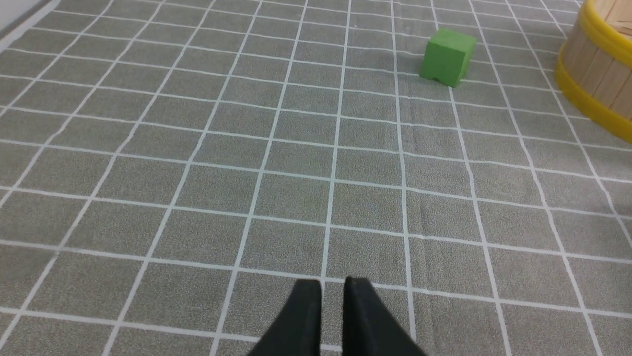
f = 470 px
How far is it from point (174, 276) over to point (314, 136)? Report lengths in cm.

Roughly 15.1 cm

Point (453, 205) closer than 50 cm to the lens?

Yep

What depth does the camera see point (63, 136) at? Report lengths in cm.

Roughly 32.4 cm

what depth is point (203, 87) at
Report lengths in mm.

Roughly 386 mm

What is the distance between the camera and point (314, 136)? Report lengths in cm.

Roughly 35.1 cm

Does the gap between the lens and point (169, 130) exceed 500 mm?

Nope

